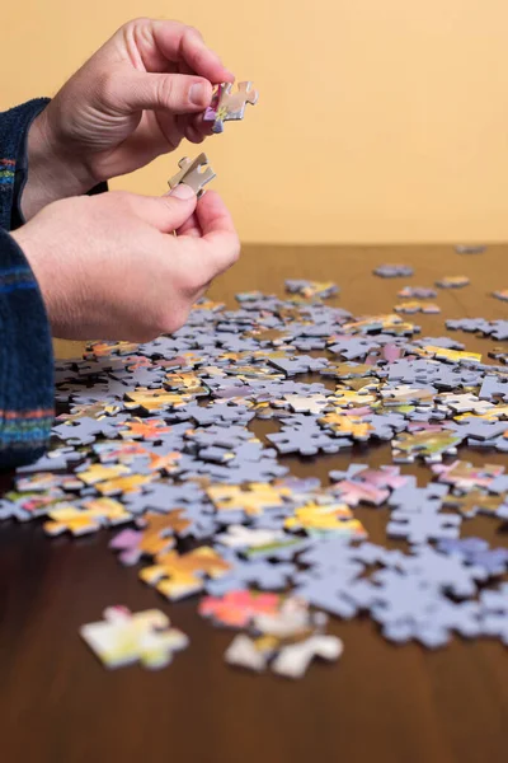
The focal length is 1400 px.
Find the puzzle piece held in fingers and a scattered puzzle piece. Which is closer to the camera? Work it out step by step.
Puzzle piece held in fingers: pixel (230, 103), depth: about 47.5 cm
Scattered puzzle piece: pixel (133, 639), depth: about 32.2 cm
Depths: 32.2 < 47.5
Answer: scattered puzzle piece
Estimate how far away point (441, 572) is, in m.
0.338
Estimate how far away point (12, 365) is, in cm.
38.5
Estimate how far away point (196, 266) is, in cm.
42.1
